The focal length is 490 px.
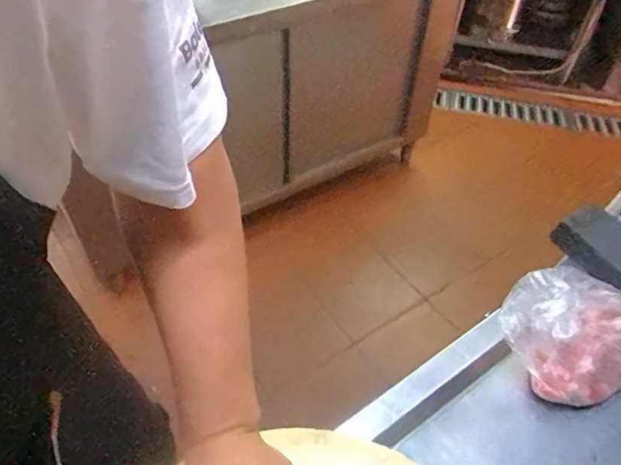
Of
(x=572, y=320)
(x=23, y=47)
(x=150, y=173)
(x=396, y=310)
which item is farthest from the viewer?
(x=396, y=310)

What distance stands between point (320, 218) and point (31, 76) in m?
1.513

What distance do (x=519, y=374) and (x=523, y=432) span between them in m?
0.059

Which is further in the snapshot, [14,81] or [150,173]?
[150,173]

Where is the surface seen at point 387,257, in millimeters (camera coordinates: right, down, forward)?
(260, 84, 1657)

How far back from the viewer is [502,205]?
1826 mm

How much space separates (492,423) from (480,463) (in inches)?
1.71

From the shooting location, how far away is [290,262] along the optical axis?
1570 mm

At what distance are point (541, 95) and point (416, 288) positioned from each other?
52.46 inches

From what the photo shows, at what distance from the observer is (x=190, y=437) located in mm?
346

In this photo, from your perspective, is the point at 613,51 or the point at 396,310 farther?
the point at 613,51

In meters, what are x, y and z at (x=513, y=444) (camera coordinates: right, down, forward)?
(0.208, 0.218, 0.501)

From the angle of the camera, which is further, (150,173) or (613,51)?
(613,51)

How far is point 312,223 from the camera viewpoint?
5.578ft

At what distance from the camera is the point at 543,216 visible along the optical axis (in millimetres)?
1771

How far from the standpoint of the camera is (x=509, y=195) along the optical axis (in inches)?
72.18

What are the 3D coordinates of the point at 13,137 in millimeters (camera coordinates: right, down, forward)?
(-144, -46, 233)

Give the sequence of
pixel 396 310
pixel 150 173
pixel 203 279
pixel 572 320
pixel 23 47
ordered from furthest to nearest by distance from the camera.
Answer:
pixel 396 310 > pixel 572 320 > pixel 203 279 > pixel 150 173 > pixel 23 47

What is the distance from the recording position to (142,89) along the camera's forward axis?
259 millimetres

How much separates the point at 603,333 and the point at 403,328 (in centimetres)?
98.7

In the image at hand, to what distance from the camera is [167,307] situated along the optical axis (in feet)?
1.147

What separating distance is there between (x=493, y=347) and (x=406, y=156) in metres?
1.424

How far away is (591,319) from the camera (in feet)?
1.718
